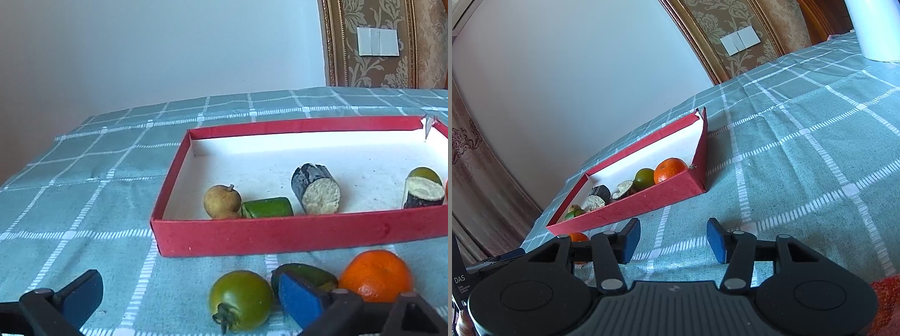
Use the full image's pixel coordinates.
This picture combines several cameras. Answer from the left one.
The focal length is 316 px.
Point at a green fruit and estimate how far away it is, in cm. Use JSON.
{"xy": [424, 174], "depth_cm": 21.1}
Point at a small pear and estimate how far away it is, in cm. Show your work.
Position in the image: (222, 202)
Opposite edges: (202, 202), (241, 200)
Apparent size = √((241 − 202)² + (202 − 200)²) = 39 px
True size ≈ 3.1 cm
Depth = focal length × true size / apparent size = 316 × 3.1 / 39 = 25.1 cm
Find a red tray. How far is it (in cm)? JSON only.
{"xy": [327, 232], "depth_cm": 19.6}
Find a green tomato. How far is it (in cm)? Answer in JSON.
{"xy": [240, 300], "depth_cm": 15.4}
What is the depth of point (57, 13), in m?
0.715
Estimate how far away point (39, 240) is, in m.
0.281
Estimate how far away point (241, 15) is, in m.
0.769
